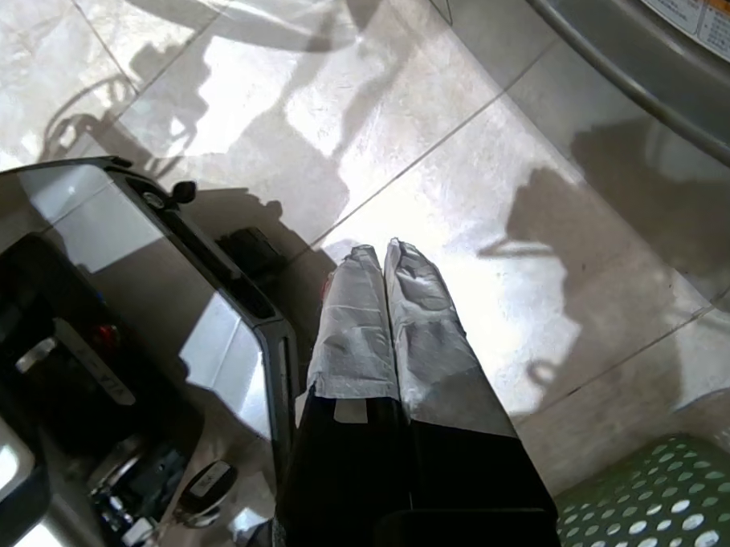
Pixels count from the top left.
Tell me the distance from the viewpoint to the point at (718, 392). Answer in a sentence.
The camera sees the point at (718, 392) at a depth of 58.0 cm.
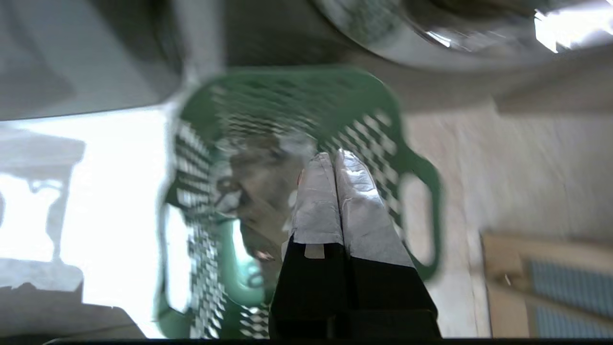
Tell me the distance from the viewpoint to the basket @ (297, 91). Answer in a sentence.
The camera sees the basket @ (297, 91) at a depth of 40.2 cm.
